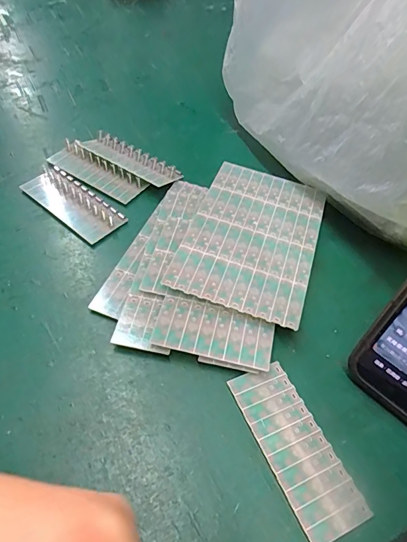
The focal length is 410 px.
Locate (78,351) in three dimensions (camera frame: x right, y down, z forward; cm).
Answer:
(-6.8, 4.4, 22.0)

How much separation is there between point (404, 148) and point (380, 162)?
1.4 cm

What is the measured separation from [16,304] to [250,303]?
0.447 ft

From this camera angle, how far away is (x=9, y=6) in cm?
53.5

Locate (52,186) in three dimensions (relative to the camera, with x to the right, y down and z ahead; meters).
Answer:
(-0.111, -0.062, 0.297)

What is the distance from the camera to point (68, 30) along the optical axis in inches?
18.97

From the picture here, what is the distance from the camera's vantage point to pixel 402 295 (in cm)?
18.5

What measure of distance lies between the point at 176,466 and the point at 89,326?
9.0 cm

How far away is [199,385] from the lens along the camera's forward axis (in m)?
0.211

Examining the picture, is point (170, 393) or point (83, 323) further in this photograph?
point (83, 323)

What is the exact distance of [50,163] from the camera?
1.035 ft

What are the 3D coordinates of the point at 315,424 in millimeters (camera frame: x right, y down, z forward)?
(56, 77, 203)

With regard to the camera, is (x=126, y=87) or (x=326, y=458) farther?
(x=126, y=87)

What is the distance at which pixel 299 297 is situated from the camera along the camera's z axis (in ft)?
0.769

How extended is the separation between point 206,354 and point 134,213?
0.409ft

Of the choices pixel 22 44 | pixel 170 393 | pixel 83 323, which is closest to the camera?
pixel 170 393

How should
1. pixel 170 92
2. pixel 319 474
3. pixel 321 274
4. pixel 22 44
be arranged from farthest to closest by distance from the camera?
pixel 22 44 > pixel 170 92 > pixel 321 274 > pixel 319 474

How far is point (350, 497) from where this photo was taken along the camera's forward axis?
182 mm

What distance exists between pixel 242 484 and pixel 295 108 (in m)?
0.234

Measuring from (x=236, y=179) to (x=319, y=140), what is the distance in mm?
64

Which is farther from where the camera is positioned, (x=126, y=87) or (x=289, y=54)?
(x=126, y=87)

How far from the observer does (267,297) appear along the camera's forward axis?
0.762 ft

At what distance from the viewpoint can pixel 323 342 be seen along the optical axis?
0.234 meters
